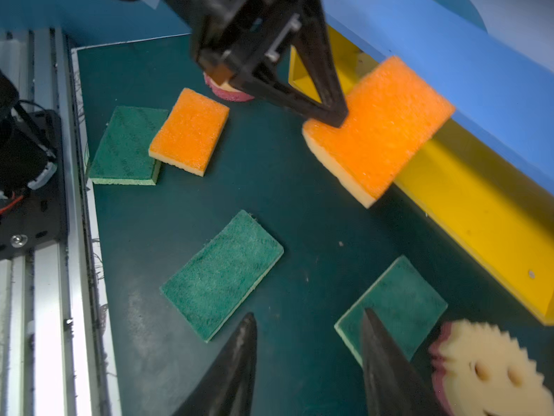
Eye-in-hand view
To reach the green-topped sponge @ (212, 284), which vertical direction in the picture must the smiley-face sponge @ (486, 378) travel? up
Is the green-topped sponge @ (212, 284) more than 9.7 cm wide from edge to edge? no
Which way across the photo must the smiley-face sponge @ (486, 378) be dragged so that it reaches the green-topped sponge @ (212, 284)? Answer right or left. left
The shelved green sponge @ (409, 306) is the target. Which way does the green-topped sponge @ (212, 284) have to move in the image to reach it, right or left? right
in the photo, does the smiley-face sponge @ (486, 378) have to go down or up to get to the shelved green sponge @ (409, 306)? up
